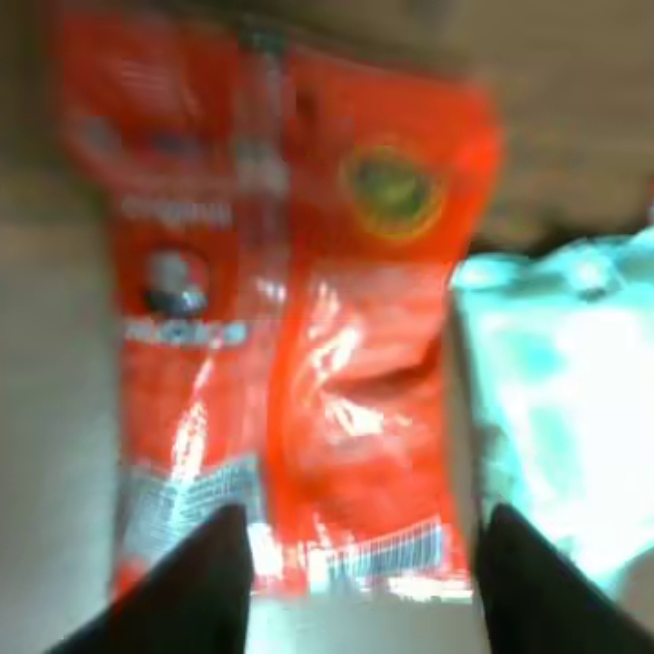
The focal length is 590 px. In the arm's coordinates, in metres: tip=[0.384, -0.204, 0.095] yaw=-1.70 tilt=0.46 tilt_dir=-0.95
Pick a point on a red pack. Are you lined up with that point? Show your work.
Red pack: at (287, 162)
Spot straight below the gripper: (263, 414)
Offset right in the picture ≈ 0.008 m
Offset up in the picture ≈ 0.069 m
Picture right, in the arm's axes = (cos(yaw), sin(yaw)) = (cos(-1.70), sin(-1.70)) = (-0.129, -0.992)
Picture up, in the arm's axes = (-sin(yaw), cos(yaw)) = (0.992, -0.129)
Move = offset right · picture right + offset up · picture up = 0.008 · (-0.129, -0.992) + 0.069 · (0.992, -0.129) = (0.067, -0.017) m
Goal = tip + move = (0.384, -0.204) + (0.067, -0.017) = (0.451, -0.221) m
Distance to move = √(0.067² + (-0.017)²) = 0.069 m
Lined up (within 0.02 m)? 0.069 ≥ 0.02, so no
